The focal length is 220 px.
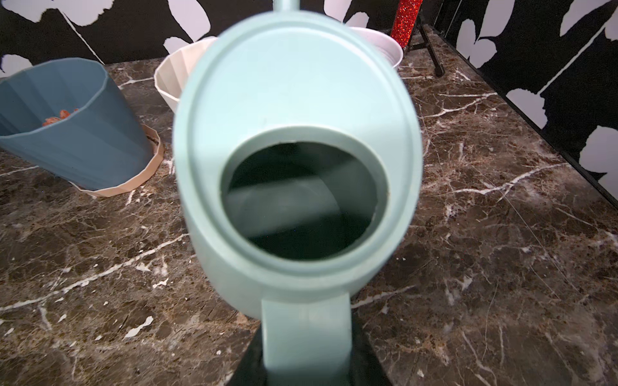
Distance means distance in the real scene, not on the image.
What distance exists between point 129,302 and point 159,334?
55mm

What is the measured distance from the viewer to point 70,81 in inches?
11.82

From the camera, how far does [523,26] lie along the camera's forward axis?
444 millimetres

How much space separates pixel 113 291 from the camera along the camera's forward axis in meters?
0.259

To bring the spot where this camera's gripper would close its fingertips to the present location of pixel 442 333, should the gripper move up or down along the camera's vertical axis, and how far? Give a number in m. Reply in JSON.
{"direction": "down", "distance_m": 0.084}

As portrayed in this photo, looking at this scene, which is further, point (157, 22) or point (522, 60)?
point (157, 22)

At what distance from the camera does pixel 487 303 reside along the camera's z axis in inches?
9.65

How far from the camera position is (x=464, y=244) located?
28.0 cm

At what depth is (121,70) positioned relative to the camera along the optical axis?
508mm

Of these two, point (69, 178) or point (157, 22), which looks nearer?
point (69, 178)

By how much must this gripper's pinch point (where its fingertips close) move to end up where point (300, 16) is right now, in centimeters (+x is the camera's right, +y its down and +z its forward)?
(-0.2, -9.9, -3.4)

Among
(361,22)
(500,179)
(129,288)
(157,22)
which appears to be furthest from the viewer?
(361,22)

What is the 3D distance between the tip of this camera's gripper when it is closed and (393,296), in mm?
193

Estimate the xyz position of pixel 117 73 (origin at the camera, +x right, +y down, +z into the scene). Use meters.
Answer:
(-0.437, -0.271, 0.502)

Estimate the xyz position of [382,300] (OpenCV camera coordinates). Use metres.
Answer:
(0.087, 0.109, 0.248)

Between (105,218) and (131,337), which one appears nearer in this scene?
(131,337)

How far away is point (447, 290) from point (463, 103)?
352mm

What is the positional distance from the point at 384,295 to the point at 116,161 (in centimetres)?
37.8

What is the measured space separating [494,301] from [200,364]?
0.328m

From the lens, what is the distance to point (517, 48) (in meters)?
0.462

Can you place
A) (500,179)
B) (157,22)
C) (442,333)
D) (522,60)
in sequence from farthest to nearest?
(157,22) > (522,60) > (500,179) > (442,333)

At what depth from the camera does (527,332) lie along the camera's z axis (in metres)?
0.231

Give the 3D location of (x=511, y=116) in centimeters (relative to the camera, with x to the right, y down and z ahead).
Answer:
(38.2, -14.3, 40.0)

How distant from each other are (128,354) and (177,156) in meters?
0.284

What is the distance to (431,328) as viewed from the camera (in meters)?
0.233

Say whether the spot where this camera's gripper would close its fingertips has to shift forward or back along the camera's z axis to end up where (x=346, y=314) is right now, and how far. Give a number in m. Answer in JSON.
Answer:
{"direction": "back", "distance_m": 0.032}

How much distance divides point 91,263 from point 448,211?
0.480 m
